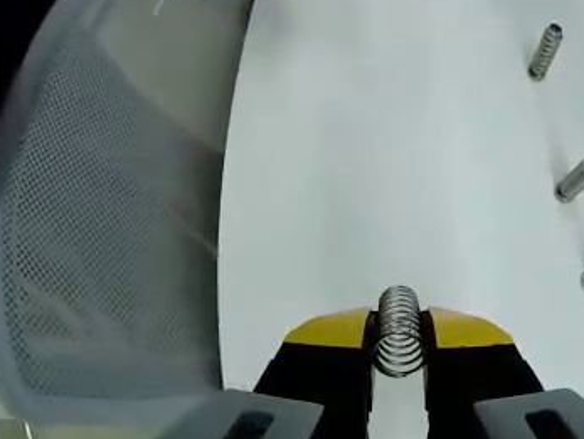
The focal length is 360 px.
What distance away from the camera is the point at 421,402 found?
0.665ft

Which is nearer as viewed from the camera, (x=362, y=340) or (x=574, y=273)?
(x=362, y=340)

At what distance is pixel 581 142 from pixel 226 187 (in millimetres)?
286

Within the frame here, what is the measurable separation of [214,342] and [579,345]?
26.9 centimetres

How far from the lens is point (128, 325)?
239 millimetres

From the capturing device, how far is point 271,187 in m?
0.275

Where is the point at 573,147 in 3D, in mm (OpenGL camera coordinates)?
(208, 49, -203)

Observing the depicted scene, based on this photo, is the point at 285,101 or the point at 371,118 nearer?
the point at 371,118

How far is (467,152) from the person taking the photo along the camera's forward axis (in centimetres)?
23.1

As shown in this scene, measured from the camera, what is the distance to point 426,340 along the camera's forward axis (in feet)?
0.314

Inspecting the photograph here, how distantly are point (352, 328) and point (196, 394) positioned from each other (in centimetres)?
19.2

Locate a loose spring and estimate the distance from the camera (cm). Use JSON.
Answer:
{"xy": [398, 328], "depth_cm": 10.9}

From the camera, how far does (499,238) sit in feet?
0.690

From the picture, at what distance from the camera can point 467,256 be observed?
8.47 inches

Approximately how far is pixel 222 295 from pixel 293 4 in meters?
0.289

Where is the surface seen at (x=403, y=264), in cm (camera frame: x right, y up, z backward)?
(7.2, -3.1, -22.8)

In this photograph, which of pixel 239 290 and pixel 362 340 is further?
pixel 239 290

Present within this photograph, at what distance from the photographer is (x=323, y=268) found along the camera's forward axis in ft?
0.807
